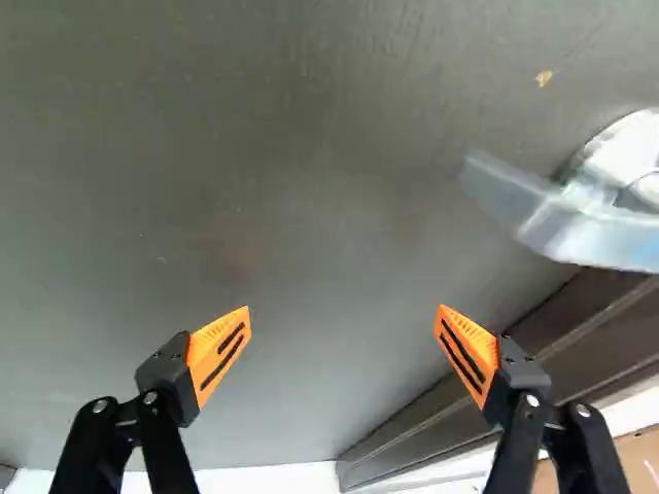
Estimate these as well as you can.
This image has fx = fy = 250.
Estimate the true distance between the spot at pixel 114,41 and the handle at 592,235.

approximately 0.193m

Is the separation between the spot at pixel 490,57 and the camera under 0.06m?

no

whether the spot at pixel 114,41 is farther from the viewer than the spot at pixel 289,256

no

From this vantage point, how far off is the spot at pixel 453,117?

approximately 0.120m

I want the depth gap: how far behind the spot at pixel 280,266 is the spot at pixel 349,412?

approximately 0.261m

Find the depth of the handle at 592,235.

approximately 0.089m

Please give distance of the spot at pixel 453,117 from the spot at pixel 280,266.

approximately 0.135m

